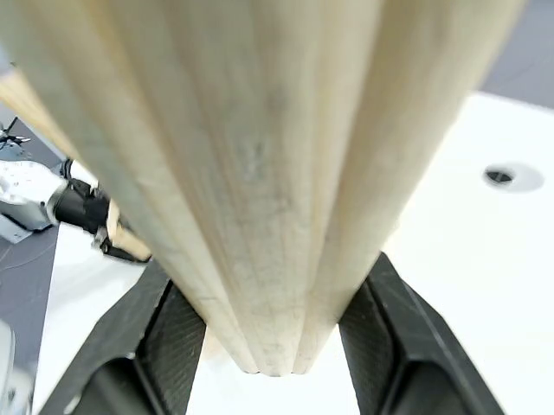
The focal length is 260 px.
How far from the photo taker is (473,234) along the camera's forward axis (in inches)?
9.49

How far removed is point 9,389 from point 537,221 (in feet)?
1.846

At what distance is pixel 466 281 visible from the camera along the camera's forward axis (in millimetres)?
219

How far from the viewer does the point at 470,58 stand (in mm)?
34

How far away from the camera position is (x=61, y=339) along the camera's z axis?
30.8cm

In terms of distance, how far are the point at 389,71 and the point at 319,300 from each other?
1.96 inches

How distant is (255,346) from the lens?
8.6 cm

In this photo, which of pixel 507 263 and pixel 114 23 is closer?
pixel 114 23

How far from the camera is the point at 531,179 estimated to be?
0.845 ft

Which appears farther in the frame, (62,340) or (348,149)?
(62,340)

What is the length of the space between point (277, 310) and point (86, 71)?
5.9cm

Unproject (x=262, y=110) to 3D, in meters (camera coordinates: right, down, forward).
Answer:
(-0.002, -0.016, 0.036)

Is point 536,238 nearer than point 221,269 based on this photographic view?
No

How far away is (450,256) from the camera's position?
235mm

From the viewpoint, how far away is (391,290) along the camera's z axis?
0.060 meters

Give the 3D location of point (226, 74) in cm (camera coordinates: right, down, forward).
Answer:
(-0.6, -1.9, 3.4)

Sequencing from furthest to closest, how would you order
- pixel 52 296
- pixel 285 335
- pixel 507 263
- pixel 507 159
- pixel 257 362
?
pixel 52 296, pixel 507 159, pixel 507 263, pixel 257 362, pixel 285 335

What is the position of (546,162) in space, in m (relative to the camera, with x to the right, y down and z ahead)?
(0.277, -0.063, 0.264)

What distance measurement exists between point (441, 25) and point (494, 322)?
239 millimetres

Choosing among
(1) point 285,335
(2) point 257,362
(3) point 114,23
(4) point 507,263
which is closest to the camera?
(3) point 114,23

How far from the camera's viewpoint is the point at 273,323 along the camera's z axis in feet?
0.236

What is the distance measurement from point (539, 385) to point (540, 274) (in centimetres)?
8.6
